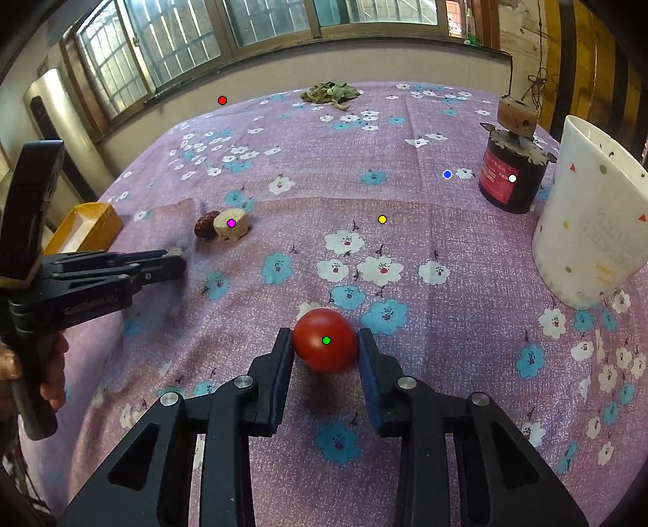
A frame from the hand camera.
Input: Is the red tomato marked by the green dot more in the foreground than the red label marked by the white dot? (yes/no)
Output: yes
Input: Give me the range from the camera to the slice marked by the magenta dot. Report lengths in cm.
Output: 18.0
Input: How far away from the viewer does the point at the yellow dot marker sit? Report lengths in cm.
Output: 17.7
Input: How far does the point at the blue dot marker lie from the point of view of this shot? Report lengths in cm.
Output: 19.9
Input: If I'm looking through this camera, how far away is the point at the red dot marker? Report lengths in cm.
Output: 101.2
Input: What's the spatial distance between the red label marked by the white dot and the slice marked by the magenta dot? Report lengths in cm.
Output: 22.1
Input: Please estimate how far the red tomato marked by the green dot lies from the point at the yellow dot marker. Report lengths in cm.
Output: 11.0
